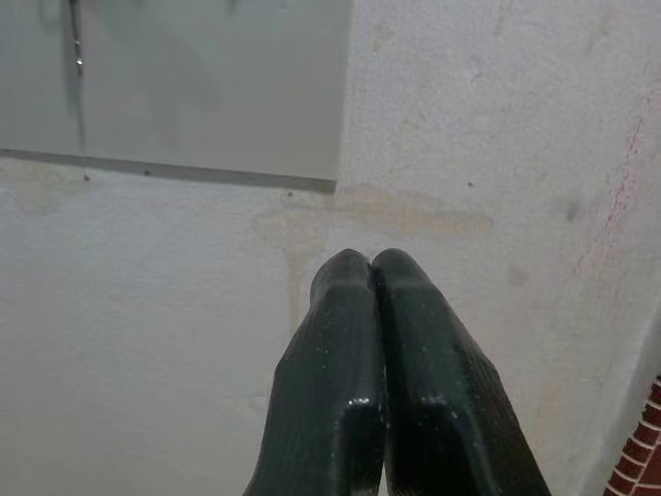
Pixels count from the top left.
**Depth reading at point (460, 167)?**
0.299 metres.

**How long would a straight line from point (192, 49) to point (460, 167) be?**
0.202 metres.

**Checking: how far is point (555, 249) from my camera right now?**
0.315 metres.

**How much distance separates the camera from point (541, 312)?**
0.335 metres.

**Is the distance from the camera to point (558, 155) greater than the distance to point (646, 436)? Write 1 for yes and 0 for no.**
0

